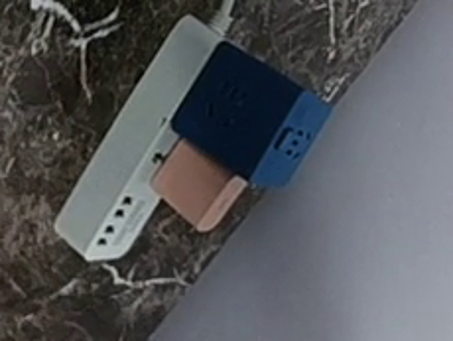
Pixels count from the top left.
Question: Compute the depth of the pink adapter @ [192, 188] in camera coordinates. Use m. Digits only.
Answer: 0.396

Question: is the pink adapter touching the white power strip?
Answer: Yes, it's up against the side of the strip.

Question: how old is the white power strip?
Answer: Can't tell its age from a photo.

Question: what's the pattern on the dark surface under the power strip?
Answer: It's a mottled brown, marble-like pattern with white veins.

